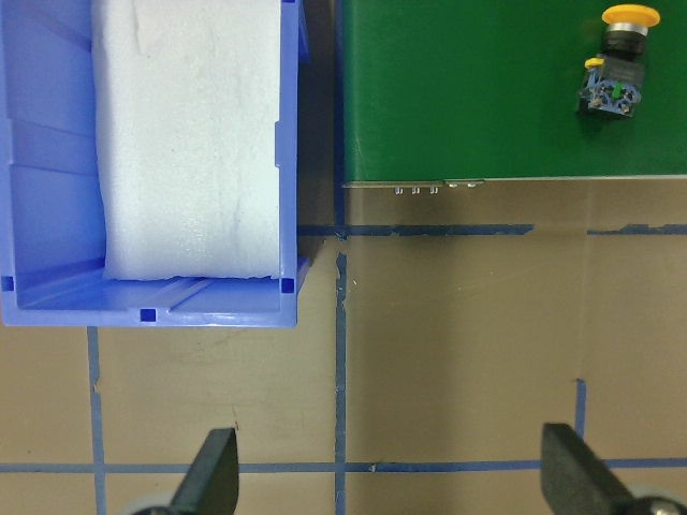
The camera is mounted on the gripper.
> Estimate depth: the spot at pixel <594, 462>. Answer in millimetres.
120 mm
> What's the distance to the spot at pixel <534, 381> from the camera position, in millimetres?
491 mm
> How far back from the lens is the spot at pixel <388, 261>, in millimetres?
475 mm
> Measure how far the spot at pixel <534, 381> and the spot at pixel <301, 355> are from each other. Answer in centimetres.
23.1 cm
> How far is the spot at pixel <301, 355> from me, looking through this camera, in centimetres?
48.4 cm
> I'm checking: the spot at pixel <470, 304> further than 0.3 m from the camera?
Yes
